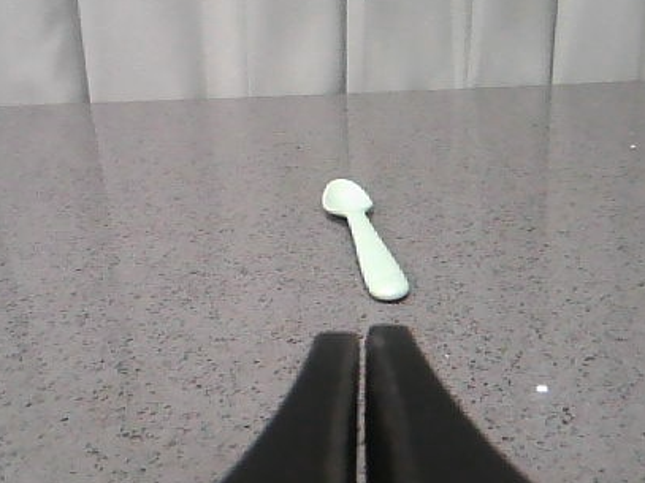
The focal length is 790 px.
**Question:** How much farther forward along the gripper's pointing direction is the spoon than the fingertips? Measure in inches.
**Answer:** 15.0 inches

